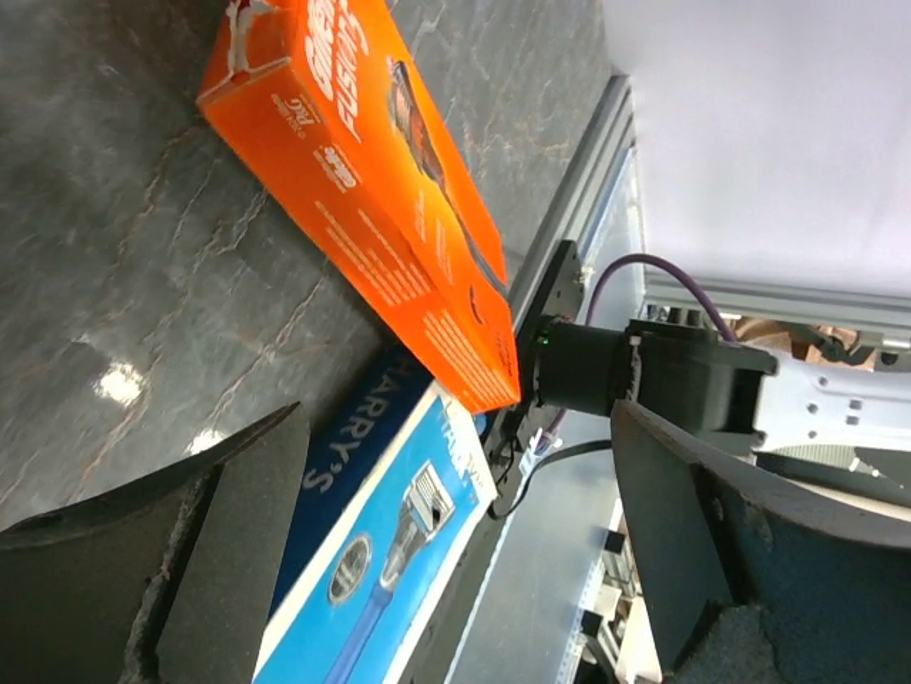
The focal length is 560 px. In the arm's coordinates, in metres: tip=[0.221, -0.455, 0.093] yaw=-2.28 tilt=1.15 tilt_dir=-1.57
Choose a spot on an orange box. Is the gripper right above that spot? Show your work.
Orange box: pixel (315, 93)
Where the gripper would land: (241, 368)
Error right in the image ≈ -0.024 m, after correcting for the viewing angle (in raw pixels, the point is right of the landing spot)
Error up in the image ≈ 0.078 m
Image right, in the arm's axes = (cos(yaw), sin(yaw)) = (cos(-2.28), sin(-2.28)) = (-0.651, -0.759)
Image up, in the arm's axes = (-sin(yaw), cos(yaw)) = (0.759, -0.651)
Move = error right * image right + error up * image up = -0.024 * (-0.651, -0.759) + 0.078 * (0.759, -0.651) = (0.075, -0.033) m
Target = tip + move = (0.221, -0.455) + (0.075, -0.033) = (0.296, -0.488) m
Distance to move = sqrt(0.075^2 + (-0.033)^2) = 0.082 m
Lined up (within 0.02 m)? 0.082 >= 0.02, so no
